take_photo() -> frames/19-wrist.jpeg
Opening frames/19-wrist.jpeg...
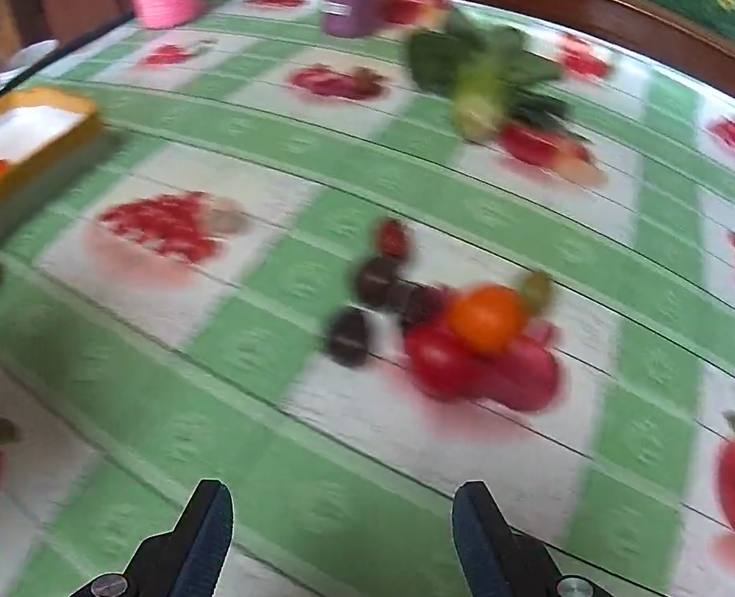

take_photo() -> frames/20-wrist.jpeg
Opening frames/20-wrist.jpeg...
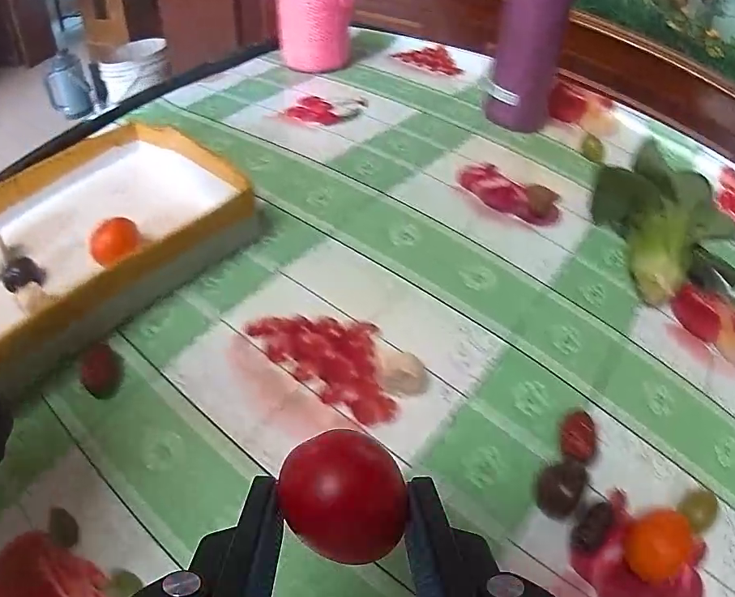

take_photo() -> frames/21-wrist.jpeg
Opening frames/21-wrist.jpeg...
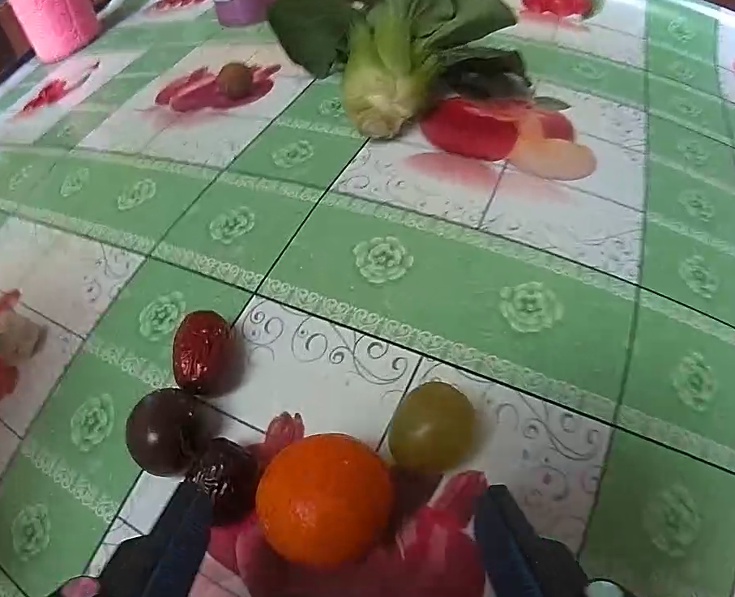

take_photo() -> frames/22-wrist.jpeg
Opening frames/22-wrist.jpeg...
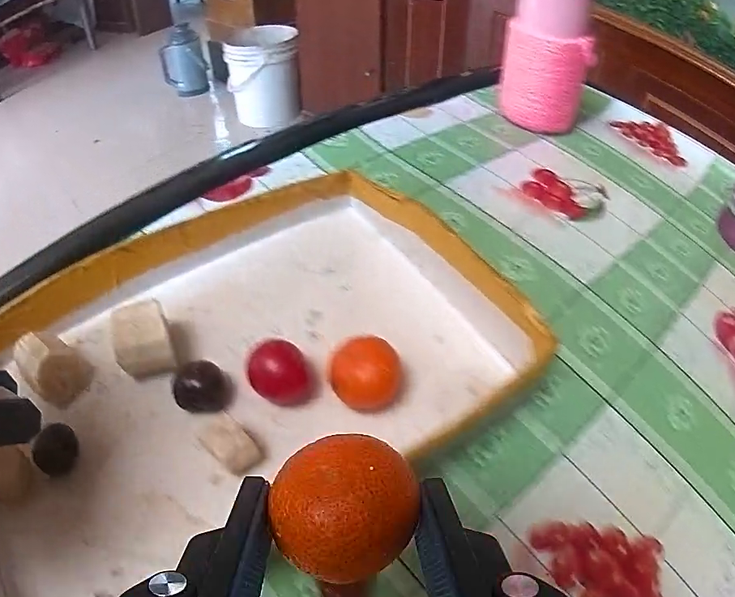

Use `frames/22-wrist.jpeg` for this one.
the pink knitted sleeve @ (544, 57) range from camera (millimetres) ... 379
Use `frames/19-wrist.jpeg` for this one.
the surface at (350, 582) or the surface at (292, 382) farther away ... surface at (292, 382)
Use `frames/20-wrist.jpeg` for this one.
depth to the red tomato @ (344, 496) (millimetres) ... 101
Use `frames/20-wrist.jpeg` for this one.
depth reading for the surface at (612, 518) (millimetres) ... 192
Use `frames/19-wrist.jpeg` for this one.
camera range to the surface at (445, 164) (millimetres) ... 330
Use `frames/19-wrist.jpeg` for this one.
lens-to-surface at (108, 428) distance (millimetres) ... 198
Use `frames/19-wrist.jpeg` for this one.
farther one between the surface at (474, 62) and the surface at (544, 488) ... surface at (474, 62)
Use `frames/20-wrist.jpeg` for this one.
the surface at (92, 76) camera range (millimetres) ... 2070
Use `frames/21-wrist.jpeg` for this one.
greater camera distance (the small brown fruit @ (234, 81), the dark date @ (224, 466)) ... small brown fruit
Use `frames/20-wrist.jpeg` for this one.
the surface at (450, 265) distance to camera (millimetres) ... 313
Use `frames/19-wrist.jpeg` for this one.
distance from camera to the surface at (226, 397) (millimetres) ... 213
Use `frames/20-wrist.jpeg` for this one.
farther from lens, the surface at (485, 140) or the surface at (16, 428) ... surface at (485, 140)
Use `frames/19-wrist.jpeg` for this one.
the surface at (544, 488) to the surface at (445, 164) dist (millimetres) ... 221
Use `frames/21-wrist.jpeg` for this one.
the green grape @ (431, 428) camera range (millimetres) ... 127
